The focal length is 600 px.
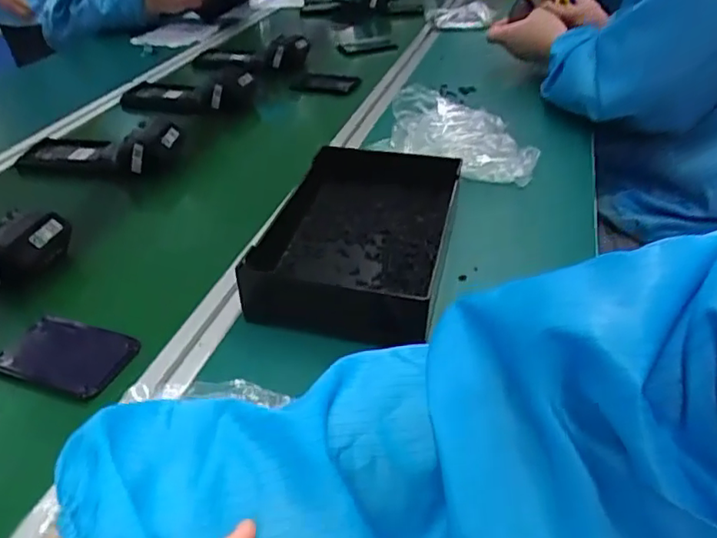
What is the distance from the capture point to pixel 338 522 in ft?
0.856

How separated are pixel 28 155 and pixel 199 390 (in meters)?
0.530

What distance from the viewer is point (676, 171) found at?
32.70 inches

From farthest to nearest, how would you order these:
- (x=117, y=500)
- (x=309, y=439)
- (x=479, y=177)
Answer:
1. (x=479, y=177)
2. (x=309, y=439)
3. (x=117, y=500)

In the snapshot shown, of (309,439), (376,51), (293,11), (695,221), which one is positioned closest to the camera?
(309,439)

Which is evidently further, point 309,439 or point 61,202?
point 61,202

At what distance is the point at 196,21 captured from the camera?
1.458m

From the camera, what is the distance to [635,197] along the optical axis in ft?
2.903

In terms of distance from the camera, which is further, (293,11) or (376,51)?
(293,11)

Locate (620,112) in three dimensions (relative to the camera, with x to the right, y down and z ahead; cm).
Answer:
(33.3, -19.9, 78.6)

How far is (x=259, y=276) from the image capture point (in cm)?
48.8

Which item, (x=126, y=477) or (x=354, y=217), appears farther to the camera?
(x=354, y=217)

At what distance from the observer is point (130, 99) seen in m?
1.024

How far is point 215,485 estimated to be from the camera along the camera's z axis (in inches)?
10.15

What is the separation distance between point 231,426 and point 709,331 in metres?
0.199

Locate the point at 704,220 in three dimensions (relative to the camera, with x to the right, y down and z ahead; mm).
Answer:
(463, -65, 837)

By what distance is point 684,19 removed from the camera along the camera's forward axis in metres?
0.729

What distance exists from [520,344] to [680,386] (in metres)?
0.060

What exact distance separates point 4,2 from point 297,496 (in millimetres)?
2326

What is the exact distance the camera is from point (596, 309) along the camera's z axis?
0.244 metres

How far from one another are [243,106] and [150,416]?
752 mm

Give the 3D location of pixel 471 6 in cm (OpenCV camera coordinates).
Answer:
(22.6, -52.8, 121.9)

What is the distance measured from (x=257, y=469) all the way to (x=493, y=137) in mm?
599
